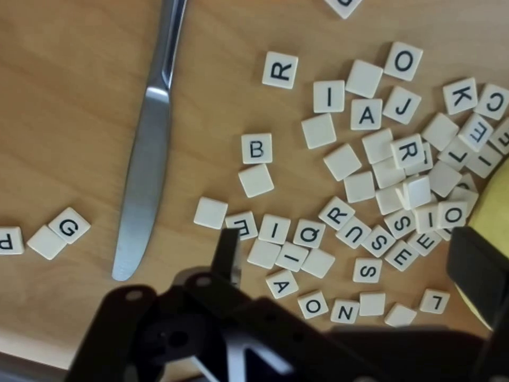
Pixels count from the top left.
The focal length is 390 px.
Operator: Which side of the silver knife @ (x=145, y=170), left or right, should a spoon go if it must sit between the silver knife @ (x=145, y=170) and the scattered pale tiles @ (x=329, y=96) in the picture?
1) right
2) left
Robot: 1)
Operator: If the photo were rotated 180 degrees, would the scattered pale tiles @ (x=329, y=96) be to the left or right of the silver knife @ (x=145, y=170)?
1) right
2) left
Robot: 2)
